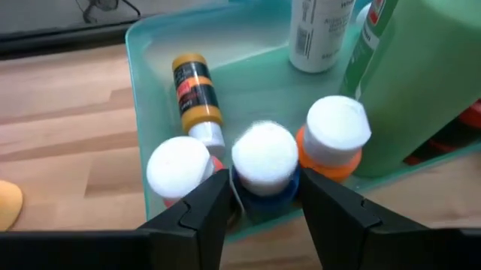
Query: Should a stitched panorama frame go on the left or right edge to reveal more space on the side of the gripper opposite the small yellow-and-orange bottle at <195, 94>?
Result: Right
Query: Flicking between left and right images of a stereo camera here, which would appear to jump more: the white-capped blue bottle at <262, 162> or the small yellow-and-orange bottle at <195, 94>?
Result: The white-capped blue bottle
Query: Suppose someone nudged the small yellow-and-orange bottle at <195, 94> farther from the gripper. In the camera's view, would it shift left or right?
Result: Left
